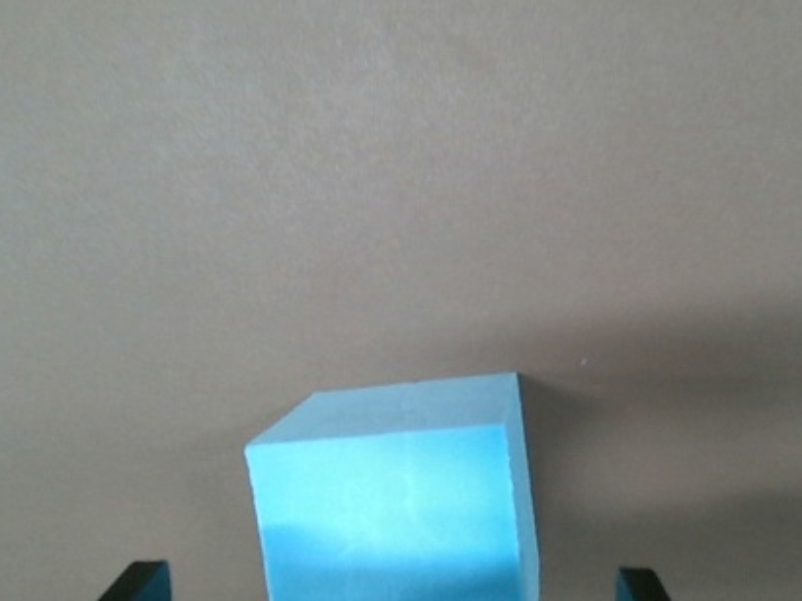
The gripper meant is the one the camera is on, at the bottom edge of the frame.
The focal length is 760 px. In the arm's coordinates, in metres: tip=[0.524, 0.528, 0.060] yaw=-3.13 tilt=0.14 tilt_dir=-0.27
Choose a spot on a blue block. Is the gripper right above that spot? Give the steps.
Blue block: at (397, 535)
Where the gripper would land: (402, 575)
Gap right in the image ~ -0.001 m
Gap up in the image ~ 0.009 m
Image right, in the arm's axes = (cos(yaw), sin(yaw)) = (cos(-3.13), sin(-3.13)) = (-1.000, -0.012)
Image up, in the arm's axes = (-sin(yaw), cos(yaw)) = (0.012, -1.000)
Move = gap right * image right + gap up * image up = -0.001 * (-1.000, -0.012) + 0.009 * (0.012, -1.000) = (0.001, -0.009) m
Target = tip + move = (0.524, 0.528) + (0.001, -0.009) = (0.525, 0.519) m
Distance to move = sqrt(0.001**2 + (-0.009)**2) = 0.009 m
Lined up (within 0.02 m)? 0.009 < 0.02, so yes
